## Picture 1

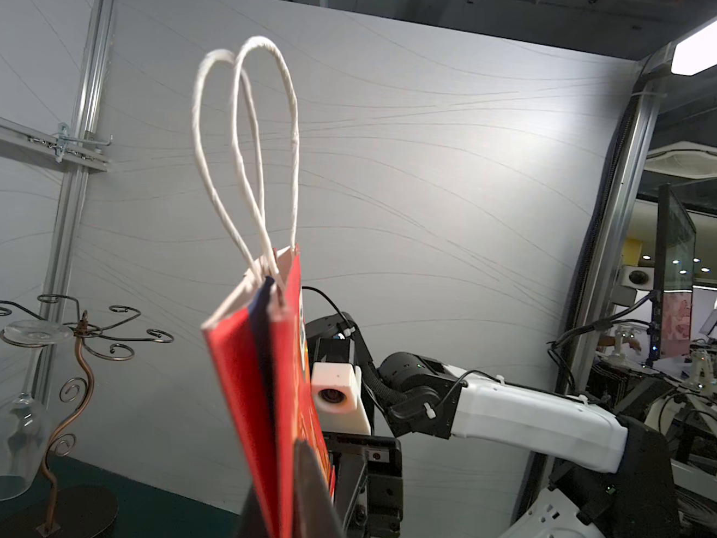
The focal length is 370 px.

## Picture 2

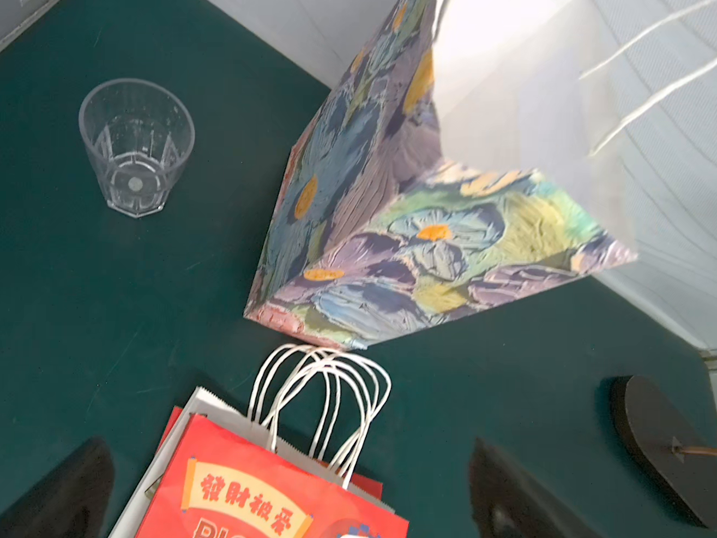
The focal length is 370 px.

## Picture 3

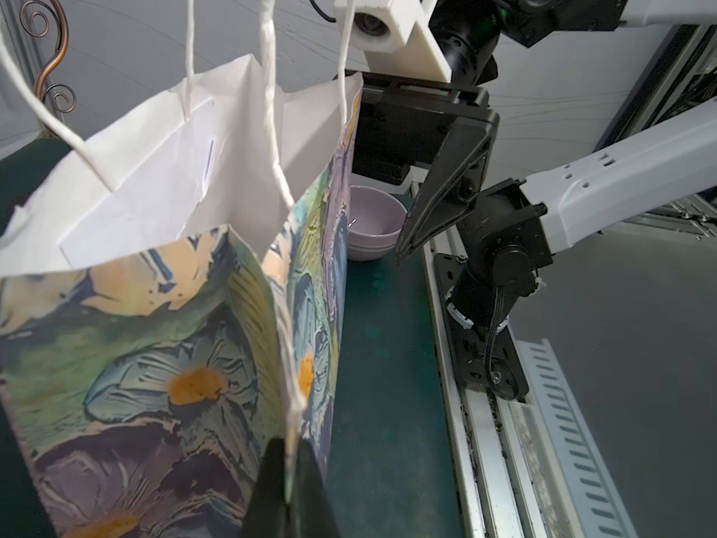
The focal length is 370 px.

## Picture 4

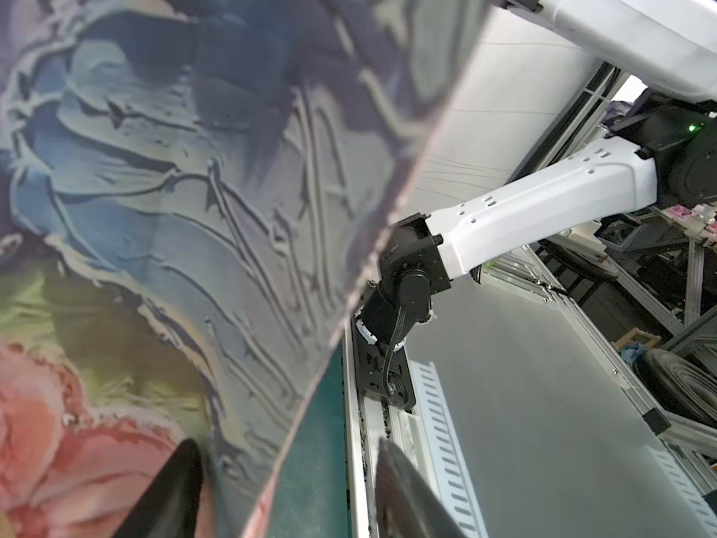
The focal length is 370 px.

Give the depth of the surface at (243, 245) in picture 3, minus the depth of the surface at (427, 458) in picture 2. -12.9 inches
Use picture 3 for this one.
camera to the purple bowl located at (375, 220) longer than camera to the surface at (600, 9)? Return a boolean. True
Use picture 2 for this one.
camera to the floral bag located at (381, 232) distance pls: Roughly 7.4 inches
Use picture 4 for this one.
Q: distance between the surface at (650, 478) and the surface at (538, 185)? Roughly 16.0 inches
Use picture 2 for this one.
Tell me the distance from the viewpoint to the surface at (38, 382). Roughly 9.4 inches
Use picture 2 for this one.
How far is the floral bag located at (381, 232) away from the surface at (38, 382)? Roughly 10.7 inches
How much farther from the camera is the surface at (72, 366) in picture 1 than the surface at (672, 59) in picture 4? 13.5 inches
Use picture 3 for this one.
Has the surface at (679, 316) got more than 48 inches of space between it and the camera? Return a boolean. False
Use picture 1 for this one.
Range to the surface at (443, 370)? Roughly 16.8 inches
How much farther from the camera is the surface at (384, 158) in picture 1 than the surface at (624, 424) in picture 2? 5.3 inches
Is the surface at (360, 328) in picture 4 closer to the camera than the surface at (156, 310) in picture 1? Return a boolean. True
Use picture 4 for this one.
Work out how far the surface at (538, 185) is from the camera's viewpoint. Roughly 16.4 inches
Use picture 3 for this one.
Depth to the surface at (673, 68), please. Roughly 23.2 inches
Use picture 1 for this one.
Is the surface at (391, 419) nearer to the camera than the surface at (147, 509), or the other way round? The surface at (391, 419)
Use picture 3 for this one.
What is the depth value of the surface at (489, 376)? Roughly 15.9 inches
